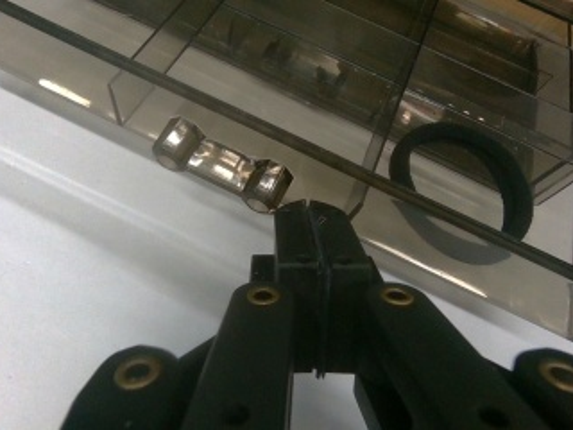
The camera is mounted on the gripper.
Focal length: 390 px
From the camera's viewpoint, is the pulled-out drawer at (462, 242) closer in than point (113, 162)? Yep.
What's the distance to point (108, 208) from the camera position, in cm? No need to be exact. Around 13 cm.
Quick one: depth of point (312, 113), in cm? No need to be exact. Around 18 cm.
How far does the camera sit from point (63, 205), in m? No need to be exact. Around 0.13 m.
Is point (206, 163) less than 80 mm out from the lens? Nope.
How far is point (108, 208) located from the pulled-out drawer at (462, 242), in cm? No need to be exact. Around 11 cm.
